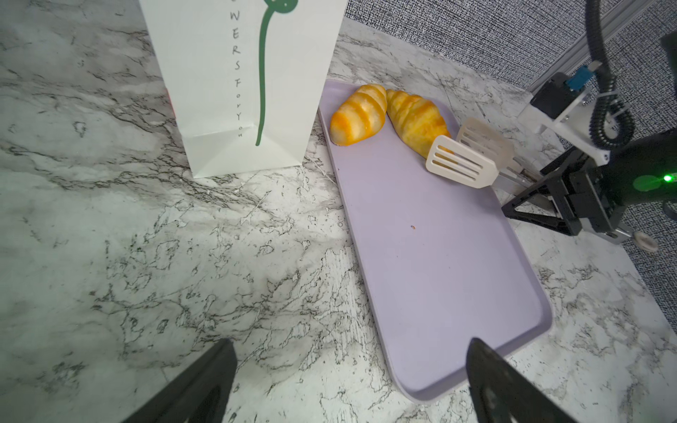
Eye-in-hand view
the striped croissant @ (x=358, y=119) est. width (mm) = 55
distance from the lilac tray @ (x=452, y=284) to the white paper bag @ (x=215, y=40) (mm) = 307
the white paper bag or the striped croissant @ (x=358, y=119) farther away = striped croissant
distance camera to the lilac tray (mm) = 288
